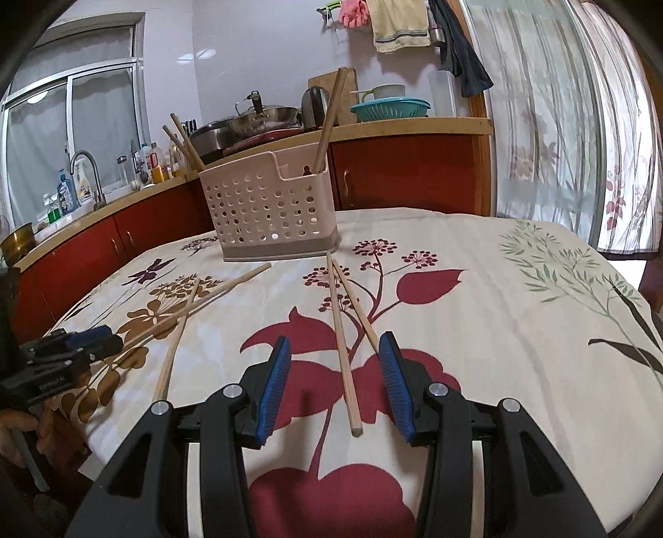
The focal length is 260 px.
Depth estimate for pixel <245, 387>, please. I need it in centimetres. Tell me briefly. Pixel <245, 387> sits 8.2 centimetres from the camera.
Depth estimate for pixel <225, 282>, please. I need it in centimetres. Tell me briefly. Pixel <225, 282> sits 31.0 centimetres from the camera.
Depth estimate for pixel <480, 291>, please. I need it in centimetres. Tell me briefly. Pixel <480, 291> sits 20.8 centimetres from the camera.
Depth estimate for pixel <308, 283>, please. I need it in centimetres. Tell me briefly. Pixel <308, 283> sits 27.2 centimetres from the camera.
